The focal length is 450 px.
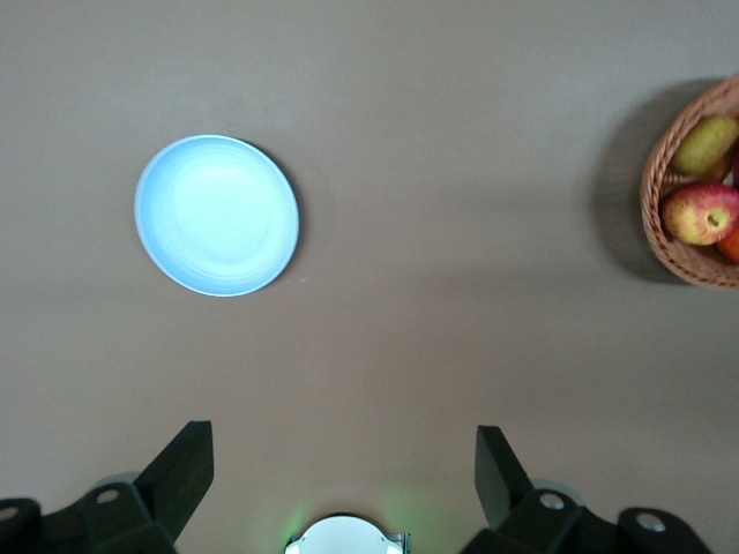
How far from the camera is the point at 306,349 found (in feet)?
2.050

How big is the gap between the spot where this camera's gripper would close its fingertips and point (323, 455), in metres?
0.553

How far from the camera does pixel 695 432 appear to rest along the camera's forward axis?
25.88 inches

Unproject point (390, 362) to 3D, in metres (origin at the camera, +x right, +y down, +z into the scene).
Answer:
(0.025, 0.114, 0.630)

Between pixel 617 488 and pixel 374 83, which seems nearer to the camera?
pixel 374 83

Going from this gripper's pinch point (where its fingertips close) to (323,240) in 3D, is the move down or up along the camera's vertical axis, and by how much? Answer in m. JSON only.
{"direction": "up", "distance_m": 0.116}

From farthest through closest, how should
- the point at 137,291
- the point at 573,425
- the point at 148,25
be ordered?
the point at 573,425 → the point at 137,291 → the point at 148,25

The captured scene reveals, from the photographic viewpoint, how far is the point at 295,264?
0.589 metres

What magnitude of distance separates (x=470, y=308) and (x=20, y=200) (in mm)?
602

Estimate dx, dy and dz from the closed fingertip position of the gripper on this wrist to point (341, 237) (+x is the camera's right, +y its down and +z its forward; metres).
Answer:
(-0.031, -0.120, 0.414)

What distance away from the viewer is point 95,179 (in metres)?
0.560

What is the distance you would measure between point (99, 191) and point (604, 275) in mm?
663

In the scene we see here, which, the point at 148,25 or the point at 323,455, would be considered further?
the point at 323,455

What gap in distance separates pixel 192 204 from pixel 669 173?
22.88 inches

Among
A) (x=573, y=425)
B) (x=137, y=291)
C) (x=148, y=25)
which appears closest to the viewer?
(x=148, y=25)

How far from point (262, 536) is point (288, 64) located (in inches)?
27.71

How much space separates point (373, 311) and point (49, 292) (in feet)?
1.454

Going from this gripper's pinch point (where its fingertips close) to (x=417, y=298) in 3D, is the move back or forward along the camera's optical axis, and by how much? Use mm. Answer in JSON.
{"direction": "forward", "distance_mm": 437}

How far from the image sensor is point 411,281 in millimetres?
595

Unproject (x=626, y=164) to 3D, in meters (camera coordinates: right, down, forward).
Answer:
(0.313, -0.145, 0.549)

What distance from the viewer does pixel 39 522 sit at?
100mm

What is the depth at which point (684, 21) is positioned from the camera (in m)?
0.504

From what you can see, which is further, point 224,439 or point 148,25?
point 224,439

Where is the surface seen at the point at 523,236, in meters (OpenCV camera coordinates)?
(0.194, -0.059, 0.576)

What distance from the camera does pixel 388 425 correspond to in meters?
0.659

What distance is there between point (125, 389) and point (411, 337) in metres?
0.423

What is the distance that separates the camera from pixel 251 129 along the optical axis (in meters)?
0.541
